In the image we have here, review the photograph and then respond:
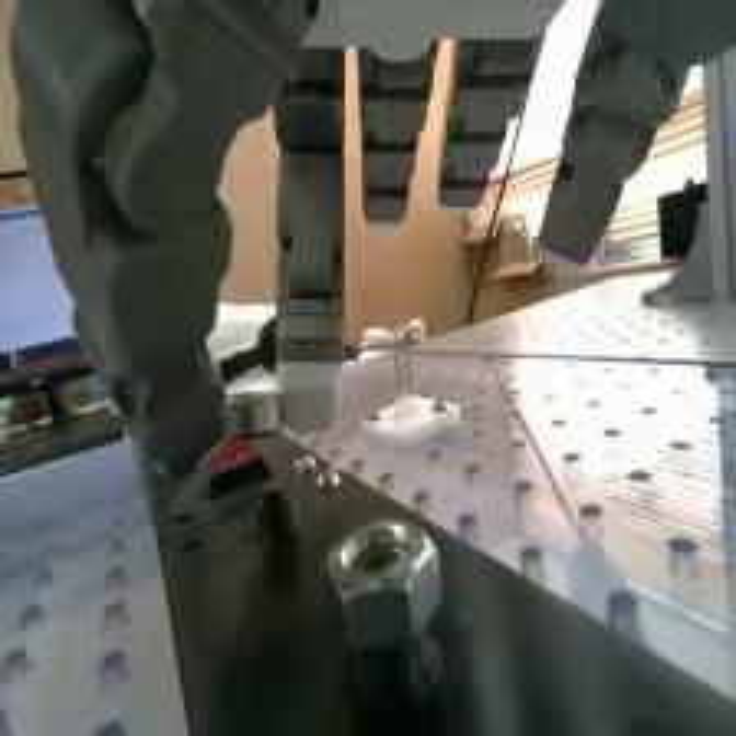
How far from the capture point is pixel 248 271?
2.46 metres

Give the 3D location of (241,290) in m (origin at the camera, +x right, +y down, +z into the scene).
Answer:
(-0.710, -0.308, 2.435)

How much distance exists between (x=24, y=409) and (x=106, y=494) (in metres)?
1.11

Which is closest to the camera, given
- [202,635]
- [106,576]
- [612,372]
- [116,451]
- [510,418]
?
[202,635]

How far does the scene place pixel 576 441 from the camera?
171 millimetres

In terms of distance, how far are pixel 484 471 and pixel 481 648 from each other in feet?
0.28

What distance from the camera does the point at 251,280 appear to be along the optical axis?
246.5 centimetres

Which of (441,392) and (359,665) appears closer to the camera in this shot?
(359,665)

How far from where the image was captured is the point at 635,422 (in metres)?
0.17

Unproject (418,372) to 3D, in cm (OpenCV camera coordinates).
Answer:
(3.6, 0.4, 35.1)

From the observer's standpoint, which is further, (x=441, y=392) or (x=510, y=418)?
(x=441, y=392)

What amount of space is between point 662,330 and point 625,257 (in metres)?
2.58

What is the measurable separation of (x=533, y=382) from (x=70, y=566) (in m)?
0.23

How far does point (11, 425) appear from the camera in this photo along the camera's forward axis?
3.492 feet

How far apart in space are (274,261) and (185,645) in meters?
2.53

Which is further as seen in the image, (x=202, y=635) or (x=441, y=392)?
(x=441, y=392)

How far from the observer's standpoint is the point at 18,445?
788 millimetres

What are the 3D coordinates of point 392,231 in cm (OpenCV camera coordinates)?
(13.0, -66.5, 295.1)

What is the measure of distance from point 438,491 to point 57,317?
3.107ft

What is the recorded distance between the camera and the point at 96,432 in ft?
2.40

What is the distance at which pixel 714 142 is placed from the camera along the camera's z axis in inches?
14.01

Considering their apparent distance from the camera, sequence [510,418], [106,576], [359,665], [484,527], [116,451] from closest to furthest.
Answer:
1. [359,665]
2. [484,527]
3. [106,576]
4. [510,418]
5. [116,451]

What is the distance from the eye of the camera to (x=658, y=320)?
33.7 centimetres
